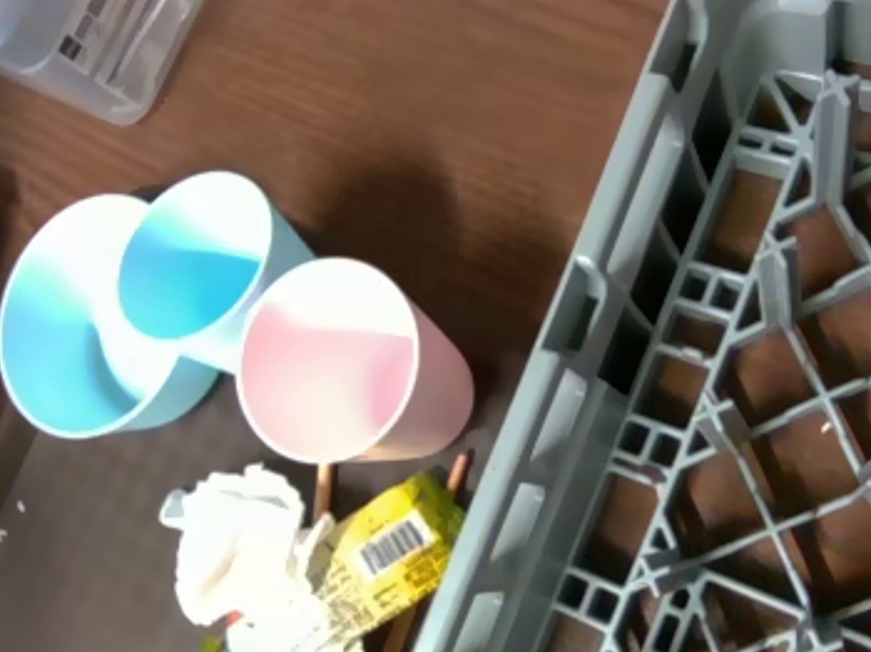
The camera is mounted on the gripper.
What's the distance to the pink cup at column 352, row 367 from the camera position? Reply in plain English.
The depth of the pink cup at column 352, row 367 is 33.3 cm.
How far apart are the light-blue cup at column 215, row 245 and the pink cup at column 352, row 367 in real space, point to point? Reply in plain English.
The vector from the light-blue cup at column 215, row 245 to the pink cup at column 352, row 367 has a length of 8.5 cm.
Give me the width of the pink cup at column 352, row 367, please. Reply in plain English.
The width across the pink cup at column 352, row 367 works out to 8.4 cm.
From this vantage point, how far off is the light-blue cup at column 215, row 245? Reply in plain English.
In this image, the depth of the light-blue cup at column 215, row 245 is roughly 34.9 cm.
